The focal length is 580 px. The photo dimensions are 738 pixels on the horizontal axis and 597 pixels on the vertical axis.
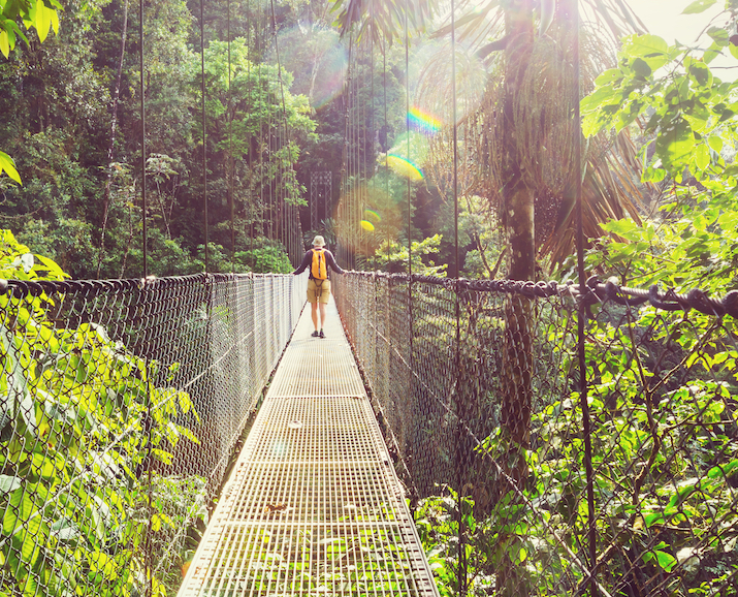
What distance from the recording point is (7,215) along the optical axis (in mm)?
10718

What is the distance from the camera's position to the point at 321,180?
28.2 m

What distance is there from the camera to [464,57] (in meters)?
3.74

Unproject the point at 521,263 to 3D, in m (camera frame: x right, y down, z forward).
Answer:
(0.86, -0.20, 3.40)

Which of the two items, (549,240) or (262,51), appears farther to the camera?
(262,51)

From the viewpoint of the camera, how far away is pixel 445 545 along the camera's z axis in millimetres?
2137

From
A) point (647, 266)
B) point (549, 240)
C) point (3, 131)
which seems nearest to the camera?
point (647, 266)

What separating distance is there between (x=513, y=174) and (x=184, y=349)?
7.49 ft

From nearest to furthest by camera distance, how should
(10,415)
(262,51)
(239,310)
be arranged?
(10,415) < (239,310) < (262,51)

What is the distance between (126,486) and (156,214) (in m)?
15.3

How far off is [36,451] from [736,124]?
1595 mm

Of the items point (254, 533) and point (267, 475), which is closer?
point (254, 533)

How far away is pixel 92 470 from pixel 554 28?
308cm

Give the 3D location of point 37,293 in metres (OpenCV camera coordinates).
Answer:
(-0.58, -0.01, 0.98)

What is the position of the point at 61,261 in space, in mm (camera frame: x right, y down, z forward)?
(-6416, -765, 11646)

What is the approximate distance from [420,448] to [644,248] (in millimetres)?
989

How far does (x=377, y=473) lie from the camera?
95.1 inches

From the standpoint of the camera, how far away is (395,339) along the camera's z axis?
9.45ft

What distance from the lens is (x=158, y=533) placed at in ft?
5.31

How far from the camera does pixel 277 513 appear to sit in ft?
6.67

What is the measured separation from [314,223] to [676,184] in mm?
26410

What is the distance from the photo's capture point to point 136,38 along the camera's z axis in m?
13.9
